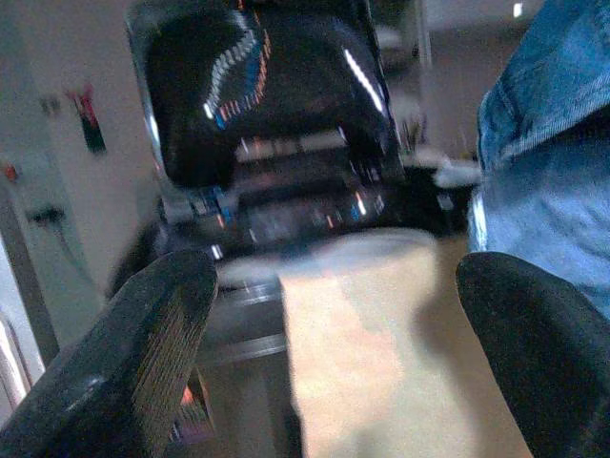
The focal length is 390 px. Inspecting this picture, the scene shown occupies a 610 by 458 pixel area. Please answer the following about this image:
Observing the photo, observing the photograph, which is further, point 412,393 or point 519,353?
point 412,393

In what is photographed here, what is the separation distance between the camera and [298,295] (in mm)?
337

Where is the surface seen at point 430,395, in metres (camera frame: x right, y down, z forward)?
(0.118, 0.158, 0.369)

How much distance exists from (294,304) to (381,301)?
80mm

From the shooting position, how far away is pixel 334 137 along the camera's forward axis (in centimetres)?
71.6

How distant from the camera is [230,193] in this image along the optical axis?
27.62 inches

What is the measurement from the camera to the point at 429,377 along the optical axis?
1.204 ft

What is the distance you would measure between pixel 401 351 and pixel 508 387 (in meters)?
0.295

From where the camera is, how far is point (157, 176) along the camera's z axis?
0.671 metres

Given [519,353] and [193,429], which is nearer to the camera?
[519,353]

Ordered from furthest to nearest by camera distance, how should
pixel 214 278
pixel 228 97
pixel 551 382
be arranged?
pixel 228 97 > pixel 214 278 > pixel 551 382

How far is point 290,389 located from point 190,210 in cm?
40.9

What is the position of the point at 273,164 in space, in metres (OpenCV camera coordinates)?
(-0.062, -0.120, 0.717)

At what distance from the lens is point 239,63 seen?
2.118ft

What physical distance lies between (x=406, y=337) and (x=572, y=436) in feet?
1.007

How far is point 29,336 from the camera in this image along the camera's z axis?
0.969ft

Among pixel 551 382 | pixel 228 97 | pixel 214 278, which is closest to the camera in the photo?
pixel 551 382

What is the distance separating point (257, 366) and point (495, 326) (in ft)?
0.965

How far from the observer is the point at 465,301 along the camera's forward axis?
0.100 meters

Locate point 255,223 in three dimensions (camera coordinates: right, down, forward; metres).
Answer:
(-0.092, -0.011, 0.708)

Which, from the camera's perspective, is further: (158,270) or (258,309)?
(258,309)

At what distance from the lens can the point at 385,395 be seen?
1.186ft
